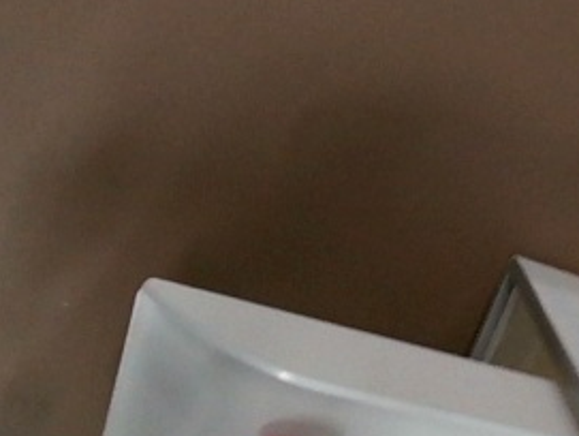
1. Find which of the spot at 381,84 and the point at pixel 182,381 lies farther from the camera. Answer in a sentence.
Between the spot at 381,84 and the point at pixel 182,381, the object deeper in the scene is the spot at 381,84.
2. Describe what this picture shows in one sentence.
A glossy white object with a raised rim and a rounded corner sits in front of a plain brown surface, with part of another pale, angular object at the right edge.
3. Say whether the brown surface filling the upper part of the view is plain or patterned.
Plain, with soft shadows
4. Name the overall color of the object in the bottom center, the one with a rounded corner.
It is white.
